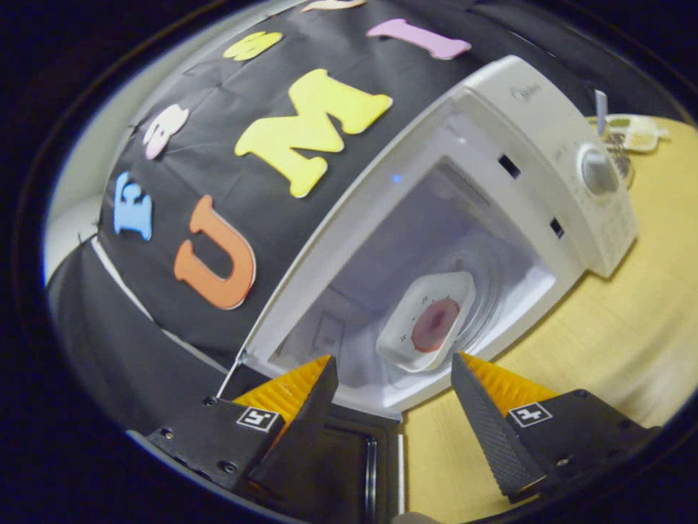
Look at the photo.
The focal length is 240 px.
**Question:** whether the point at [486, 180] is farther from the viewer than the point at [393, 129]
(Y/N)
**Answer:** N

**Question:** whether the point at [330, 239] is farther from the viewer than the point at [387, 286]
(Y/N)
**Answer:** N

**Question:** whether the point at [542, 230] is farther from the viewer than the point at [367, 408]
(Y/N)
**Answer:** N

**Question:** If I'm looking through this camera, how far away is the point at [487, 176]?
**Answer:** 13.2cm

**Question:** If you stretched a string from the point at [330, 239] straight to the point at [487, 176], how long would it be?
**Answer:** 12.2cm

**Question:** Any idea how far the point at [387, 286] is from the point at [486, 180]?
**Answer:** 44.3cm

